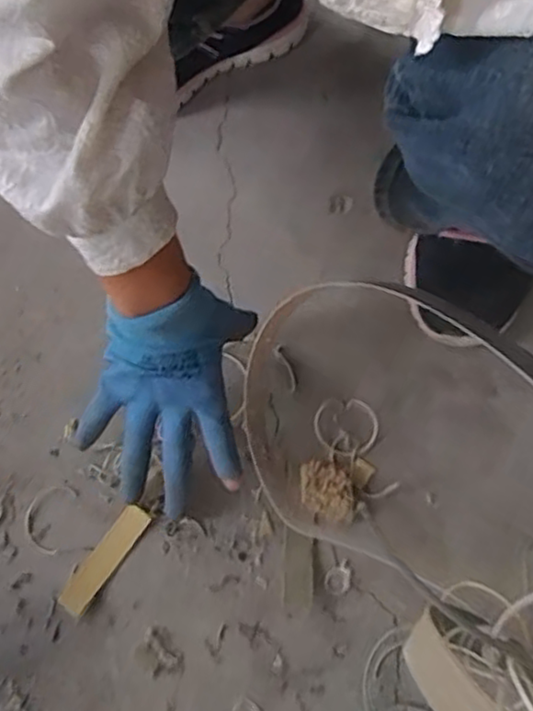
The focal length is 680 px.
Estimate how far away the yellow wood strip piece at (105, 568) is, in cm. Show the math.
Edges: (143, 508), (65, 611)
Physical span ≈ 10.0 cm
Span in the image = √((143 - 65)² + (611 - 508)²) = 129 px
Depth = focal length · physical span / span in the image = 680 · 10.0 / 129 = 52.7 cm
